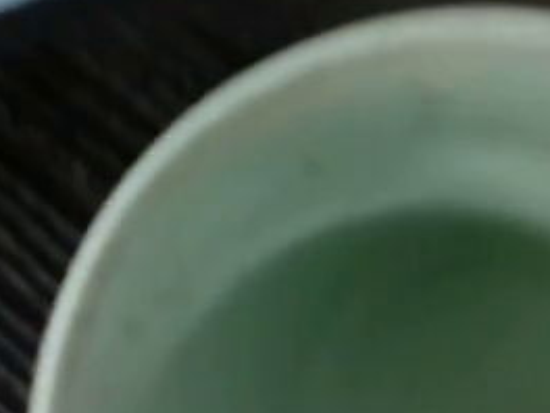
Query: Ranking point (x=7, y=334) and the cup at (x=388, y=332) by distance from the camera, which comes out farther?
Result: I'd go with point (x=7, y=334).
